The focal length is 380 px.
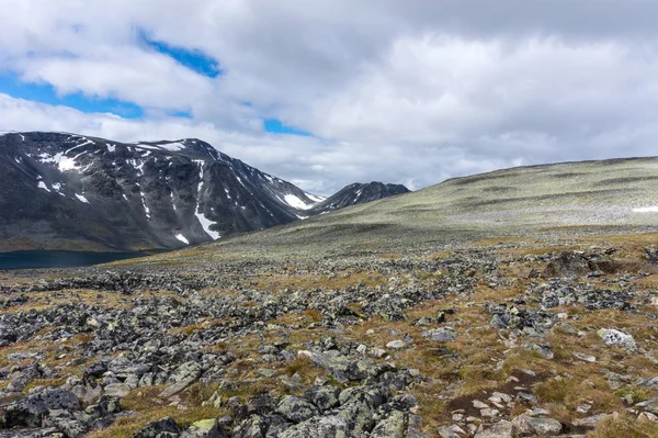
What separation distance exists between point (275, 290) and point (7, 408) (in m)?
25.0

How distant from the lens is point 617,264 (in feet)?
101

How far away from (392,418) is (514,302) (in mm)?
15382

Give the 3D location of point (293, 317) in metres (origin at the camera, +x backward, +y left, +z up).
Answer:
(-22.25, 2.10, -5.82)

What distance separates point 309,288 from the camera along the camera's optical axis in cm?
3512

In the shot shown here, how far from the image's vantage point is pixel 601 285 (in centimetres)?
2555

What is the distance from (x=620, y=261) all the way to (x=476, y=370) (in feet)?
85.4

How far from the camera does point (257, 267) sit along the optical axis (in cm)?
6238

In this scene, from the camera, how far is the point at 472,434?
30.8 ft

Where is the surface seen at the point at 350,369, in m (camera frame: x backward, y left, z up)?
(-13.47, -0.76, -5.36)

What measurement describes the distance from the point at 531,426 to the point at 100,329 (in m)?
20.4

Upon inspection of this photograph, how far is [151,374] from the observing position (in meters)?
13.4

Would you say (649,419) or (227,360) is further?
(227,360)

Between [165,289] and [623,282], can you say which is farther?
[165,289]

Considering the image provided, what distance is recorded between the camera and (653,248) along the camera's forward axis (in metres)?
36.1

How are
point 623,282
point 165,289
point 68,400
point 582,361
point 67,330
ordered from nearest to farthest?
point 68,400, point 582,361, point 67,330, point 623,282, point 165,289

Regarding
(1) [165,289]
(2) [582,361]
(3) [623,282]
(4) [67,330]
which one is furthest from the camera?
(1) [165,289]

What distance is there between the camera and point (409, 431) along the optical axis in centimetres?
971

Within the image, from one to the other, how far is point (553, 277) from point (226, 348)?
26.3m

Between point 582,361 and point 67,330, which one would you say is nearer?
point 582,361

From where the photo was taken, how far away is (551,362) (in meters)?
13.3

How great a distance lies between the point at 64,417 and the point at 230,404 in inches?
173

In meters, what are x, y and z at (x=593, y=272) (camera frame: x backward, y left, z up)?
(-30.06, -21.08, -4.28)
